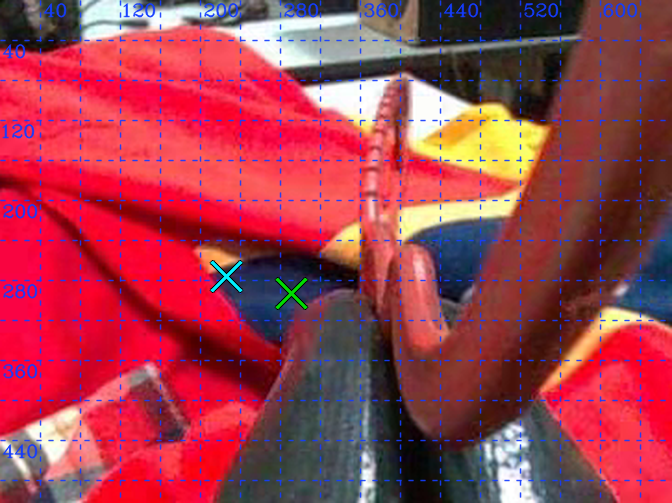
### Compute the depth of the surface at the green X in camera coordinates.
Around 27.8 cm.

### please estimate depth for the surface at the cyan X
Depth: 28.8 cm.

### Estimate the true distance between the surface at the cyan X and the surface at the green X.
Around 2.8 cm.

